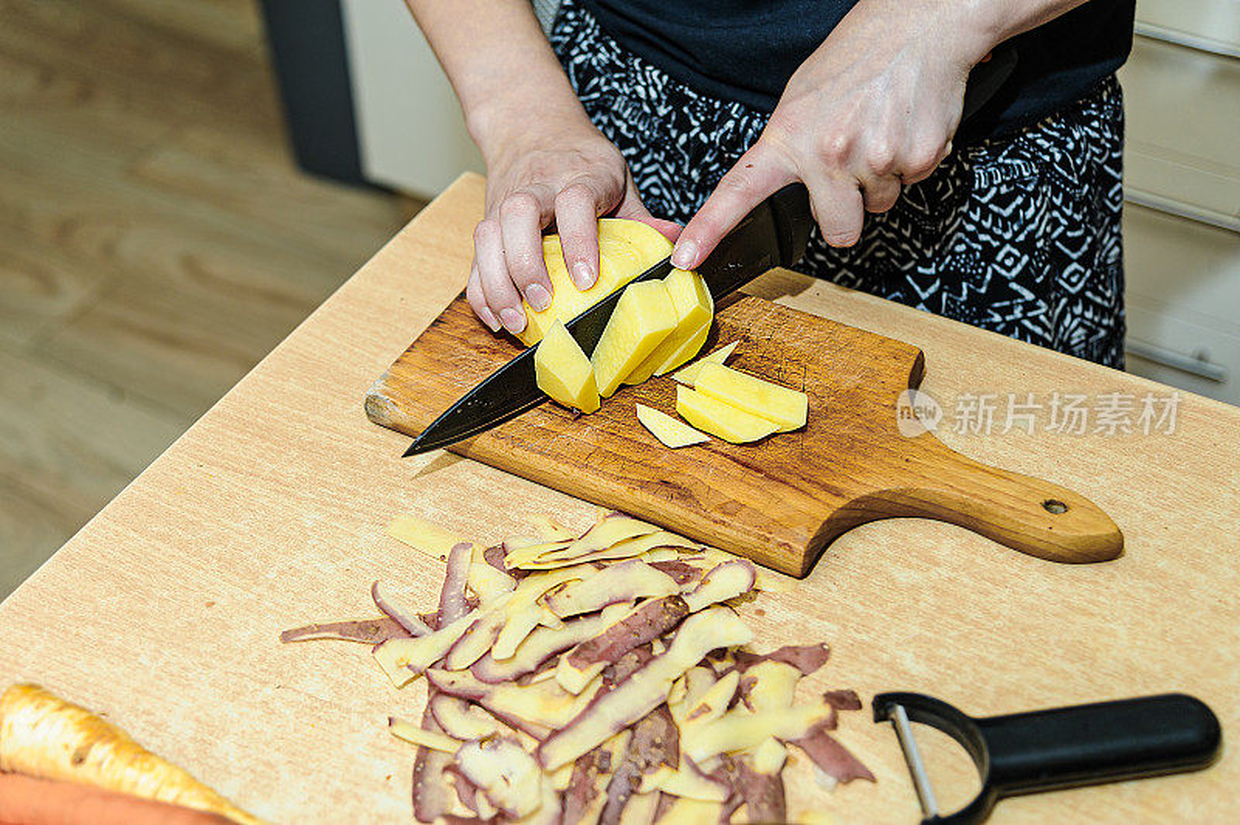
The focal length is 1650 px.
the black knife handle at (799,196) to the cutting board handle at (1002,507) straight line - 0.16 m
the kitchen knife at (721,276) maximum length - 0.30 m
